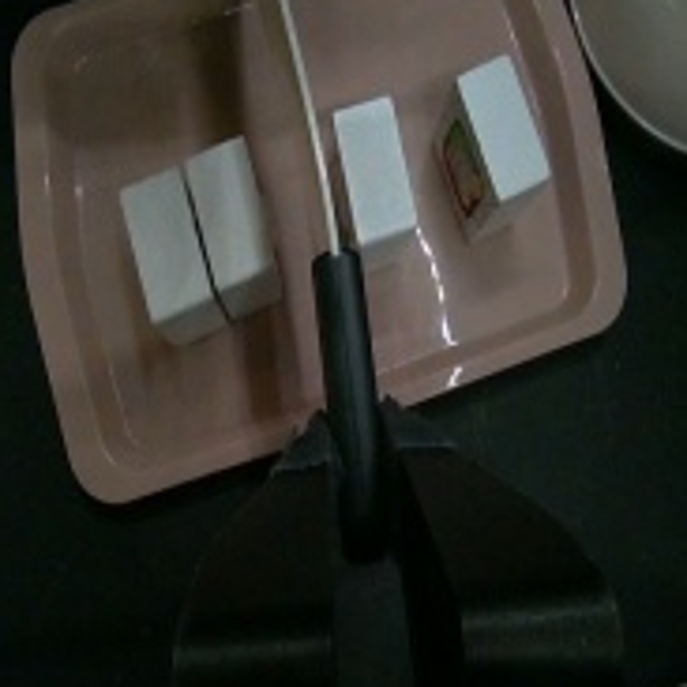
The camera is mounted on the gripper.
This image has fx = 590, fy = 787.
Question: Along the viewing direction, how far away is the spot at pixel x=159, y=84?
Answer: About 247 mm.

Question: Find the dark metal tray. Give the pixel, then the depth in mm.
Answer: I don't see the dark metal tray anywhere in the frame.

Question: Which is the more faraway one, the spot at pixel x=471, y=16 or the black-handled knife at x=347, y=332?
Answer: The spot at pixel x=471, y=16.

